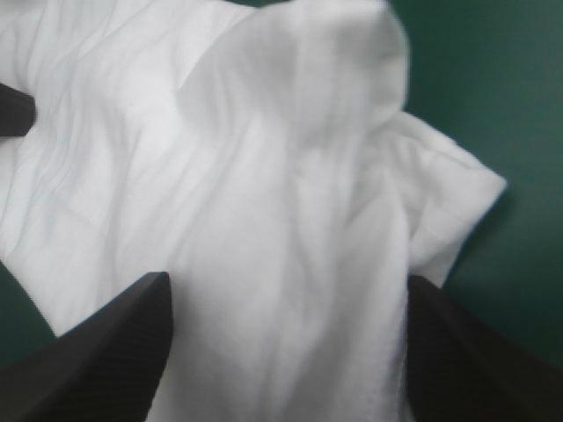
the camera and the point at x=490, y=352 less than 60 mm apart?

No

Report the depth value at the point at x=204, y=297. I need it in mm. Number only.

134

How far does the point at x=241, y=166 sit from the point at x=278, y=175 (mm)? Number only.

14

